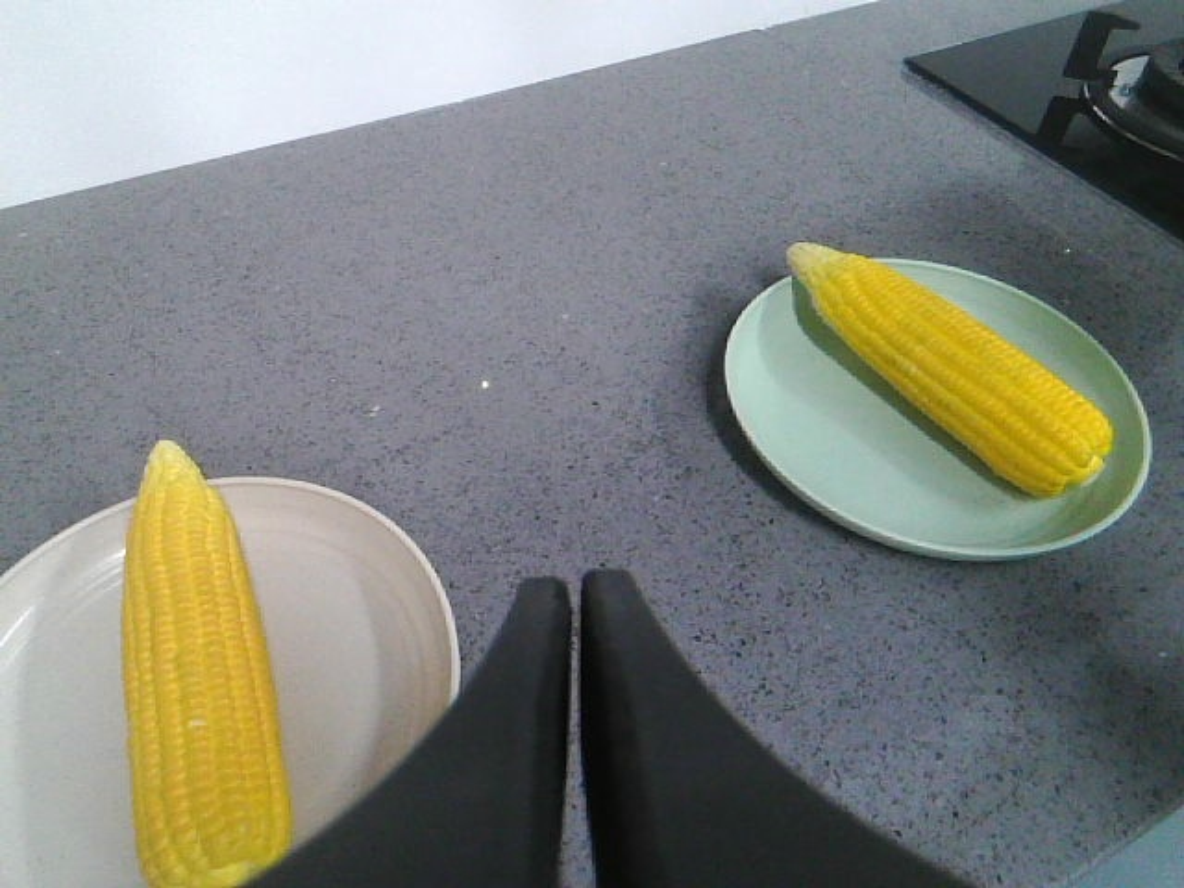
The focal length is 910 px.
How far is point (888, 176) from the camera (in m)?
0.61
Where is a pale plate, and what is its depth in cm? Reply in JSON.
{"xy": [352, 600], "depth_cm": 38.2}
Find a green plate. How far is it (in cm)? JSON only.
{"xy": [833, 430], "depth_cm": 44.1}
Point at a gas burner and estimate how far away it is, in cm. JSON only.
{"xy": [1136, 100], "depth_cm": 66.2}
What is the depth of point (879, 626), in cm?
38.0
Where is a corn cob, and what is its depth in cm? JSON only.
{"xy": [1042, 435], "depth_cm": 40.5}
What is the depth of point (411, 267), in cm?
54.4
